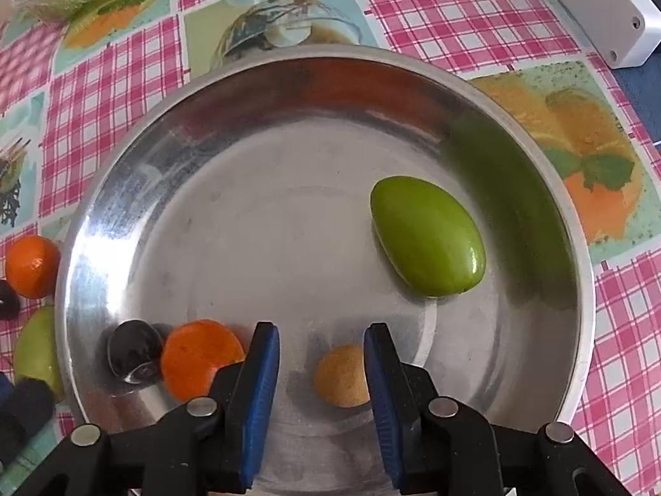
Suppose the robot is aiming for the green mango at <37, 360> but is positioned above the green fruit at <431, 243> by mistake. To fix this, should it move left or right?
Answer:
left
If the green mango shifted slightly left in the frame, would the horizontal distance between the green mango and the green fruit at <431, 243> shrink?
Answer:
no
